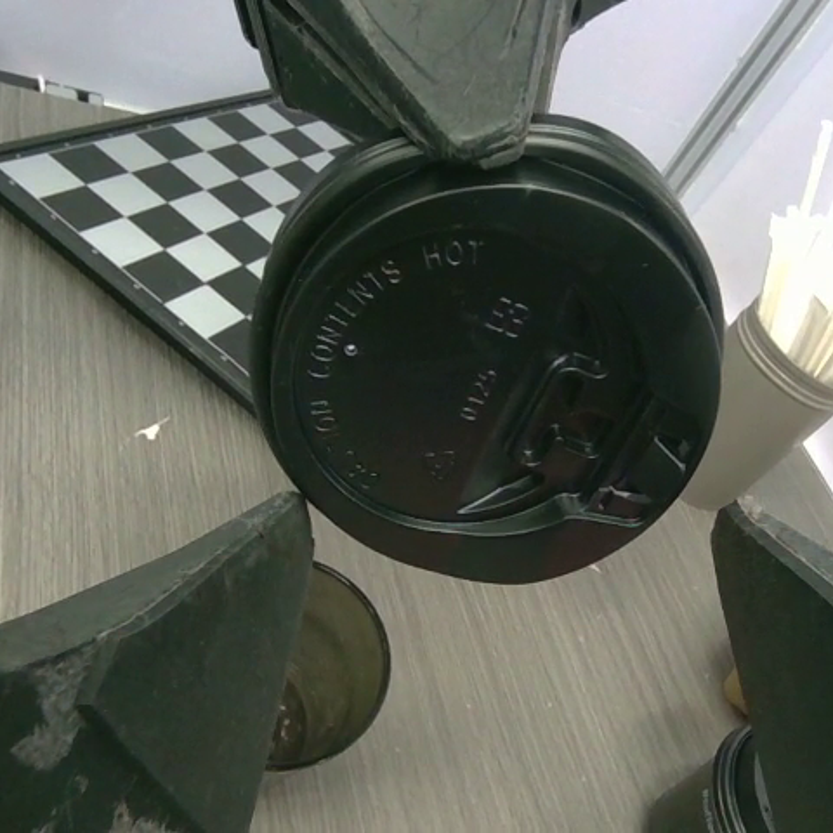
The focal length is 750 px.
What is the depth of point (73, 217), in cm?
47.6
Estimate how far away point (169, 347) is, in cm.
47.4
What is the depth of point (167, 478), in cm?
42.0
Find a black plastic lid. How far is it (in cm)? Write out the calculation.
Location: (486, 321)
Endpoints: (256, 384), (718, 332)
Apparent size = √((718 − 256)² + (384 − 332)²) = 465 px
Actual size ≈ 7.9 cm
Depth = focal length × actual size / apparent size = 750 × 7.9 / 465 = 12.7 cm
